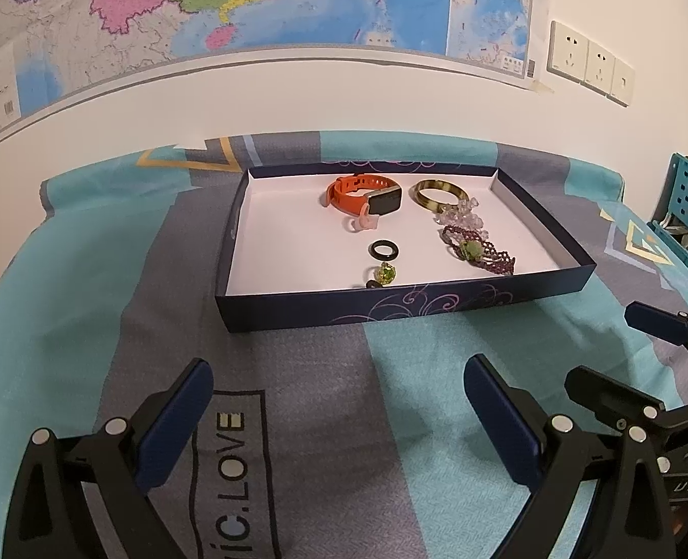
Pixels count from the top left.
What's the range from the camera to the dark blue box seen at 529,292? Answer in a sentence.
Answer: The dark blue box seen at 529,292 appears at a camera distance of 20.8 cm.
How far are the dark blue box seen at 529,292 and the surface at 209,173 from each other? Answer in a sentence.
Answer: Measured point to point, the dark blue box seen at 529,292 and the surface at 209,173 are 37.0 cm apart.
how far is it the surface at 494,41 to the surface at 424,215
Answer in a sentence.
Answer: The direct distance between the surface at 494,41 and the surface at 424,215 works out to 28.6 cm.
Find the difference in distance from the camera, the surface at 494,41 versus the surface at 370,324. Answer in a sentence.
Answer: Measured from the camera, the surface at 494,41 sits behind the surface at 370,324 by 9.5 cm.
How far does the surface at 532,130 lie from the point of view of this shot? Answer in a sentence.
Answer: Measured from the camera, the surface at 532,130 is 38.5 cm away.
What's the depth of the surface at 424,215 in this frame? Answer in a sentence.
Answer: In camera coordinates, the surface at 424,215 has a depth of 29.4 cm.
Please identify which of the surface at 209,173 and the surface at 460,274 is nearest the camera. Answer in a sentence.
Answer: Comparing how far the surface at 209,173 and the surface at 460,274 are from the camera, the nearer is the surface at 460,274.
